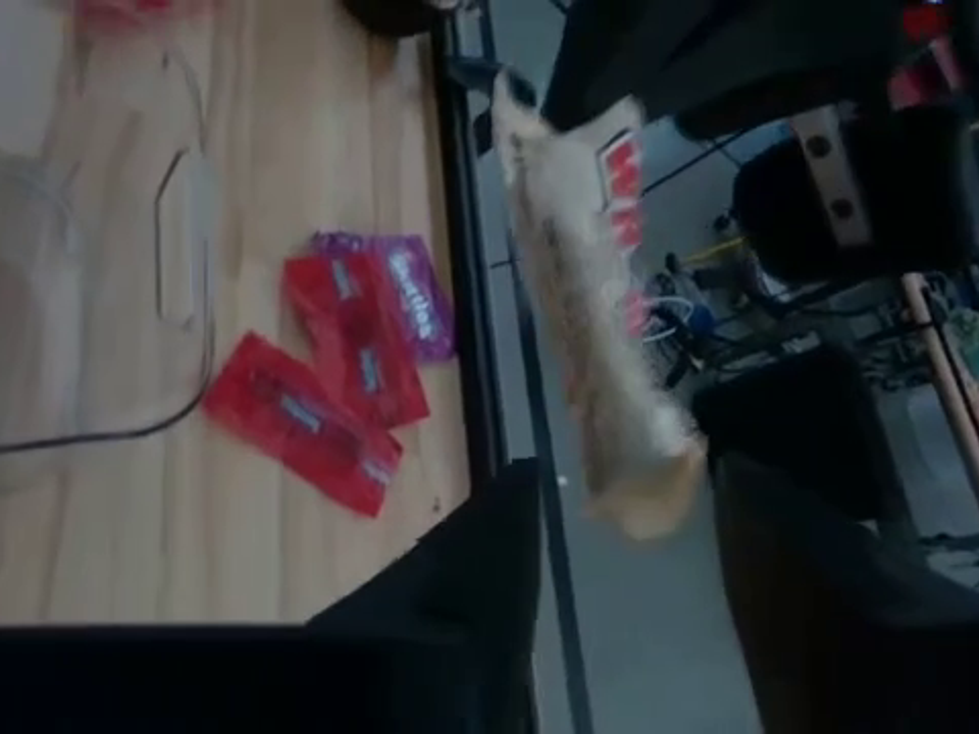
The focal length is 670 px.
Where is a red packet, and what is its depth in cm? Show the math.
Pixel: (270, 404)
Edge pixels: (224, 369), (391, 479)
Size in the image = sqrt((391 - 224)^2 + (479 - 369)^2) = 200 px
Actual size ≈ 10.7 cm
Depth = focal length * actual size / size in the image = 670 * 10.7 / 200 = 35.8 cm
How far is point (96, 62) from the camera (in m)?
0.344
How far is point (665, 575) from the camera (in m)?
2.051
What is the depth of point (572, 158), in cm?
11.7
